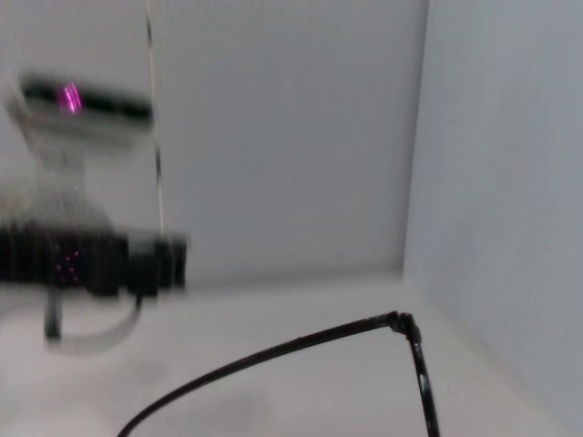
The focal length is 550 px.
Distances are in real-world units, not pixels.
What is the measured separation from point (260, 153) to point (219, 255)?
167 mm

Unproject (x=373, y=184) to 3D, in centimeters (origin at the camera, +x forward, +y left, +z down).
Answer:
(85.3, -11.7, -5.5)

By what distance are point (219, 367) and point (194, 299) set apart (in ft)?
0.53

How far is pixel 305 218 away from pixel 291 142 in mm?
123

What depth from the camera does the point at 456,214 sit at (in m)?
0.70

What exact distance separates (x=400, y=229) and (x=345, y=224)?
0.284ft

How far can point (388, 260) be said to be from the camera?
2.921 feet

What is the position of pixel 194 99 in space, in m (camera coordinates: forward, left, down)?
(0.756, 0.141, -0.164)

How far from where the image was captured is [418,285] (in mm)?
813

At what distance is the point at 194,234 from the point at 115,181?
0.446 ft

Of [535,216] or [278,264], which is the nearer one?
[535,216]

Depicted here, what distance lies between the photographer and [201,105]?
0.76 m

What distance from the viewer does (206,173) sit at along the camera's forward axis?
795mm

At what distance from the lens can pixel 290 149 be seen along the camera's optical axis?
818mm

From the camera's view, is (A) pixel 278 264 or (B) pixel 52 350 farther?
(A) pixel 278 264

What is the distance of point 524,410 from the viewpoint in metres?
0.57

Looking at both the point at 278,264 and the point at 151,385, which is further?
the point at 278,264

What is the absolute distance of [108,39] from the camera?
27.49 inches

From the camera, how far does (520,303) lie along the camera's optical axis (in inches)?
23.31

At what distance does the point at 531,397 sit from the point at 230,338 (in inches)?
13.28

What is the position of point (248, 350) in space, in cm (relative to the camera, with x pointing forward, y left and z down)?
(63.6, 5.7, 15.1)
